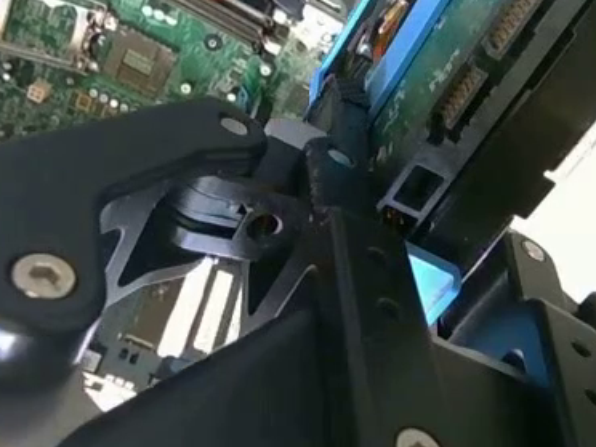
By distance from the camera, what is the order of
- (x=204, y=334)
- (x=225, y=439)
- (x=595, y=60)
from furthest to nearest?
(x=204, y=334) > (x=595, y=60) > (x=225, y=439)

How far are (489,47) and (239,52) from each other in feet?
1.104

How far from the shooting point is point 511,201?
115mm

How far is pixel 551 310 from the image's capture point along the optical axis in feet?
0.317

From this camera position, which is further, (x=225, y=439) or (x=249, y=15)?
(x=249, y=15)

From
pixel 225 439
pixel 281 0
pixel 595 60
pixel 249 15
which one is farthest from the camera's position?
pixel 249 15

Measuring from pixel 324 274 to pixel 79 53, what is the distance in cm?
39.1

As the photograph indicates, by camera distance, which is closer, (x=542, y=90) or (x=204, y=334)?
(x=542, y=90)

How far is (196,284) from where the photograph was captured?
0.497m

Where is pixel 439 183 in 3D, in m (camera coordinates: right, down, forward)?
(0.026, -0.007, 0.116)

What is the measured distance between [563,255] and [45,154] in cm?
49.3

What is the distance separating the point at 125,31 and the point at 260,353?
15.25 inches

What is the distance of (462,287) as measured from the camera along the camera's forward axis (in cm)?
12.1

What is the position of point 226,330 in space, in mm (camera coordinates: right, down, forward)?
(-50, 77, 473)

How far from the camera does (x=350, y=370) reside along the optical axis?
0.230ft

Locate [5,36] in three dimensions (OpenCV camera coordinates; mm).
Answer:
(-189, -122, 422)

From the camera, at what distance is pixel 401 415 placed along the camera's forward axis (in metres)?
0.067

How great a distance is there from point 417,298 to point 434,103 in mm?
42

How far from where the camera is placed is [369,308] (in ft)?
0.261

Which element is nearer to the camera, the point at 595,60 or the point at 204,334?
the point at 595,60

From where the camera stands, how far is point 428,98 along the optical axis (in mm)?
115

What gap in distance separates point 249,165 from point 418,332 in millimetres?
44

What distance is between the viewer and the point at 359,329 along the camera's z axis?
0.075 meters
